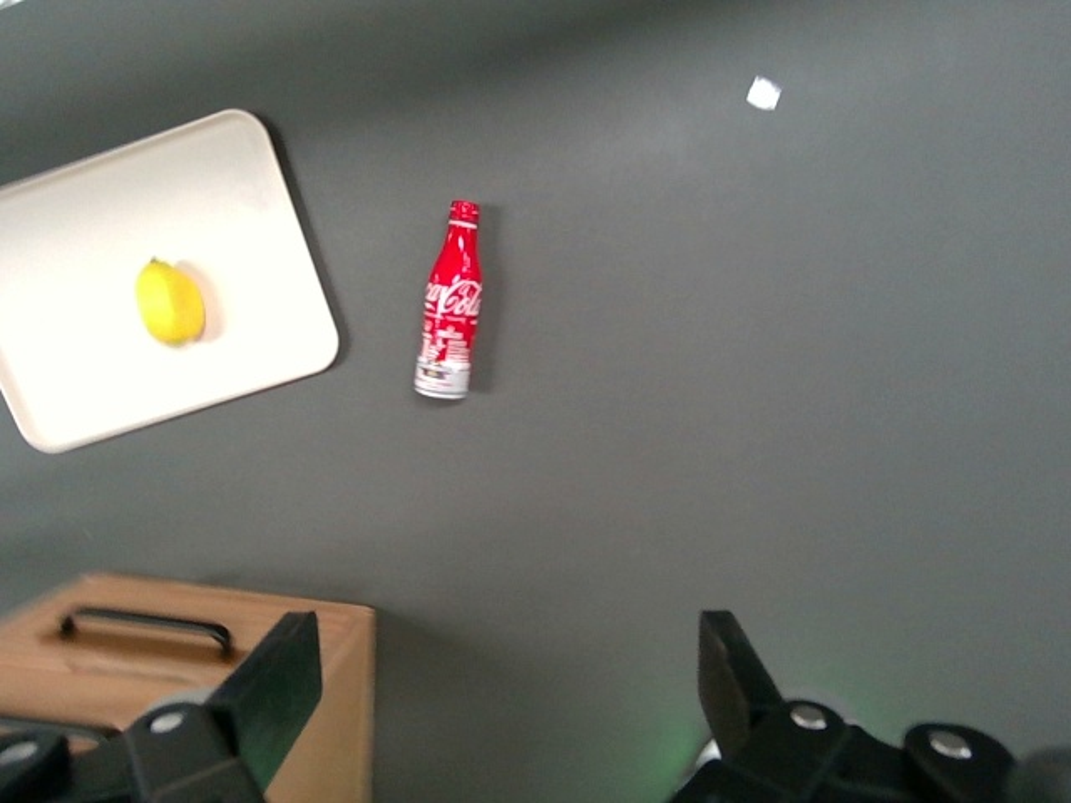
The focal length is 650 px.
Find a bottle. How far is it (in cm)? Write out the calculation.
Position in the image: (449, 305)
Edges: (439, 399), (466, 200)
Apparent size = sqrt((466 - 439)^2 + (399 - 200)^2) = 201 px
Physical size ≈ 18.8 cm
Distance = focal length * physical size / apparent size = 650 * 18.8 / 201 = 60.8 cm
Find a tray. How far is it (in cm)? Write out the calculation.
Position in the image: (101, 219)
Edges: (99, 155), (187, 411)
Apparent size = sqrt((187 - 99)^2 + (411 - 155)^2) = 271 px
Physical size ≈ 26.6 cm
Distance = focal length * physical size / apparent size = 650 * 26.6 / 271 = 63.8 cm
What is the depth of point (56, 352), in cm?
66.9
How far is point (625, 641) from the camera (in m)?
0.690
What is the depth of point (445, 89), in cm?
60.3
